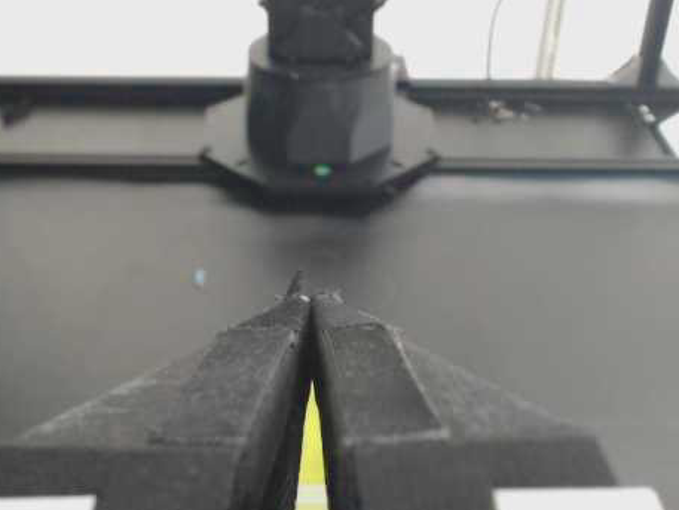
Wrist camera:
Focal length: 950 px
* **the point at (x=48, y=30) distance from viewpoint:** 115.5 cm
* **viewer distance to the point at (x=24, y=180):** 81.1 cm
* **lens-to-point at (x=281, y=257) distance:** 70.2 cm
